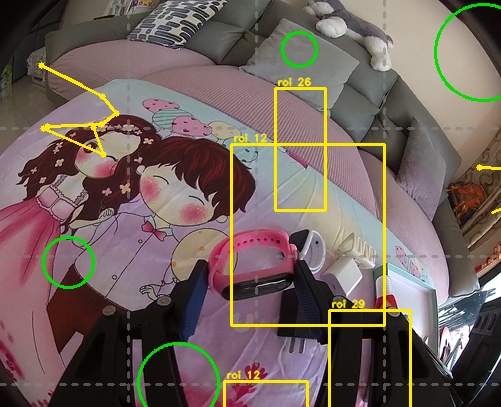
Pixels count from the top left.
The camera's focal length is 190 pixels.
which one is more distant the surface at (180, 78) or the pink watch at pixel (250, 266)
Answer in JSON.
{"estimate": "surface at (180, 78)"}

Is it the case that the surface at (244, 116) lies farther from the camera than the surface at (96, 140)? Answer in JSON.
{"estimate": true}

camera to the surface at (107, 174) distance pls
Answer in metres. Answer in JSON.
{"estimate_m": 0.17}

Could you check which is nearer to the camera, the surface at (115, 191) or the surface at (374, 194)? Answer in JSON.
{"estimate": "surface at (115, 191)"}

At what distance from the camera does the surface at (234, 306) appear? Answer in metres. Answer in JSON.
{"estimate_m": 0.16}

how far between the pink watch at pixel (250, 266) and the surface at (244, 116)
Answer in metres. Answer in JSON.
{"estimate_m": 0.33}

